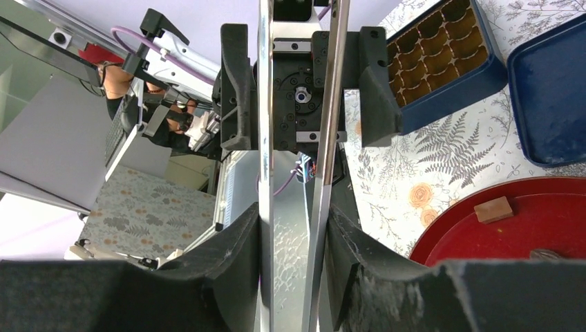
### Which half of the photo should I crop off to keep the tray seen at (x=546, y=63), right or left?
left

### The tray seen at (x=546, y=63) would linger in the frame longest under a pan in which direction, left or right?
right

